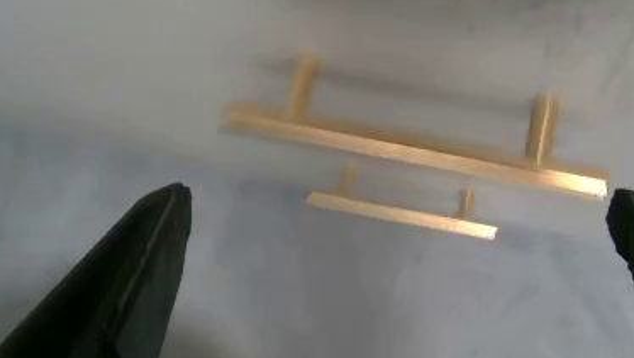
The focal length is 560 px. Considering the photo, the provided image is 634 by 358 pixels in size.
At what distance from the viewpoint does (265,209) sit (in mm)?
653

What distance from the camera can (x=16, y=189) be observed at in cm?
71.4

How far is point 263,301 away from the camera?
629mm

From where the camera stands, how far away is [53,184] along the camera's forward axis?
70.7 cm

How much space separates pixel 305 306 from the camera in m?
0.619

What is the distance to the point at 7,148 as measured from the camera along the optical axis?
2.382 feet

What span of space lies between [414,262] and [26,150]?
0.502m

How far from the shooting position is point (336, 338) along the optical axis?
60.4 cm

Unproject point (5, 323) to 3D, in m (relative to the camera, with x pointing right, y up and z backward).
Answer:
(-0.373, -0.175, -0.681)

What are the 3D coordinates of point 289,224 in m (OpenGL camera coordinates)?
(-0.031, -0.055, -0.644)

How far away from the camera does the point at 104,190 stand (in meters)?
0.695

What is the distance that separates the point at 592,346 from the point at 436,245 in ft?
0.650

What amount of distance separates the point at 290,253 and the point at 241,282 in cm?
6.6

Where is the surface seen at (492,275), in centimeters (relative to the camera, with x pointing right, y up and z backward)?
(19.4, -10.7, -58.9)

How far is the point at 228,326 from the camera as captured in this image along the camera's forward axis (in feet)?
2.067
